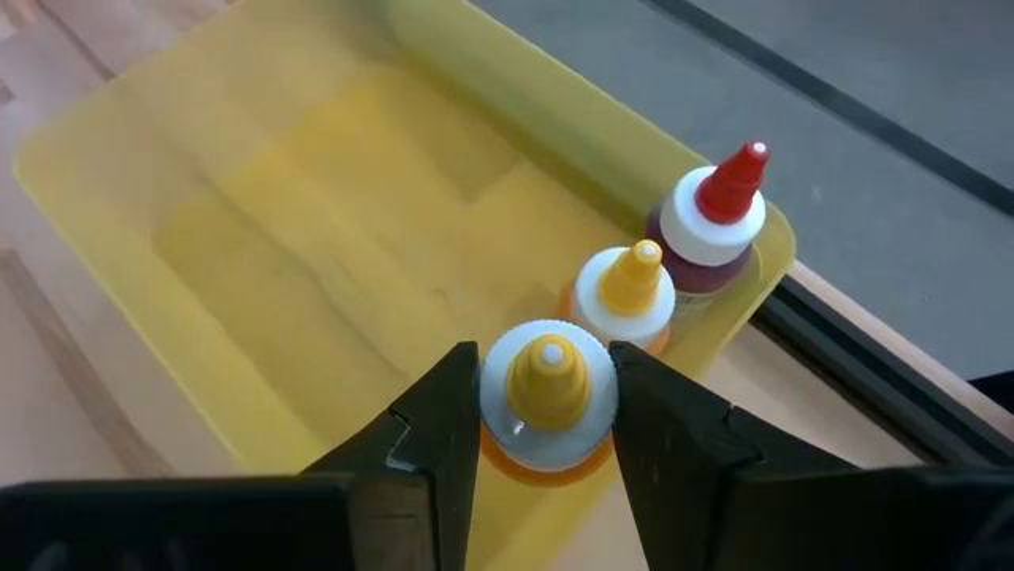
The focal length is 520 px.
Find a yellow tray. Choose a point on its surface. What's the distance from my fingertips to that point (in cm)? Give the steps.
Where the fingertips would meet: pixel (553, 370), depth ≈ 10.9 cm
Yellow tray: pixel (333, 191), depth ≈ 27.2 cm
Ahead = object depth - fingertip depth = 27.2 - 10.9 = 16.3 cm
Right of the fingertips ≈ -10.0 cm
Down from the fingertips ≈ -6.6 cm
Straight-line distance = √(ahead² + right² + down²) = √(16.3² + (-10.0)² + (-6.6)²) = 20.2 cm
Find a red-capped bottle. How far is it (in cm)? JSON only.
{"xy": [705, 221], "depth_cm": 15.0}
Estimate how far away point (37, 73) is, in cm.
31.4
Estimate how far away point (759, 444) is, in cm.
6.6
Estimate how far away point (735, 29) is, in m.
1.468
